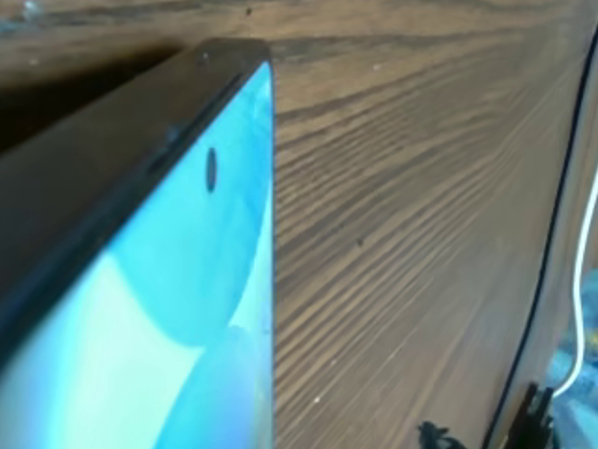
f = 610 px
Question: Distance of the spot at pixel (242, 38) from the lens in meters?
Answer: 0.084 metres

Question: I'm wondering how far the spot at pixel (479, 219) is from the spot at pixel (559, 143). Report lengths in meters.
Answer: 0.146 metres

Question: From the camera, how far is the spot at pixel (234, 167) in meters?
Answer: 0.066 metres

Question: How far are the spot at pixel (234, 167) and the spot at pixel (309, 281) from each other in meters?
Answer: 0.057 metres

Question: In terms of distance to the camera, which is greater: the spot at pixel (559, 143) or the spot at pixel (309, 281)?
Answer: The spot at pixel (559, 143)

